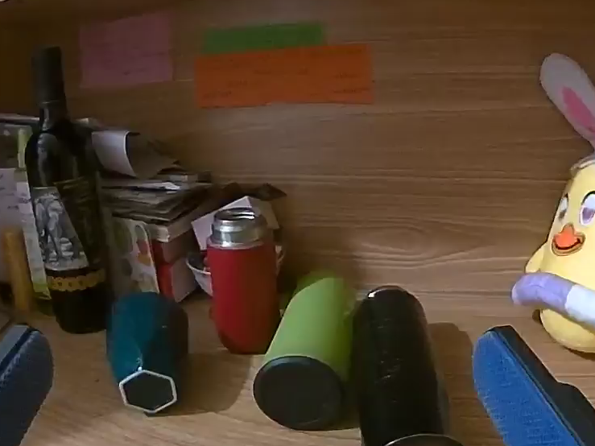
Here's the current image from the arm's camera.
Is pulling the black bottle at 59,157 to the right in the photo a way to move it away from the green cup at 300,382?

no

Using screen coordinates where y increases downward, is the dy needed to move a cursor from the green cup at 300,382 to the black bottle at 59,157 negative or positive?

negative

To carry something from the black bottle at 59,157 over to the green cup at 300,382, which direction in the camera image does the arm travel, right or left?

right

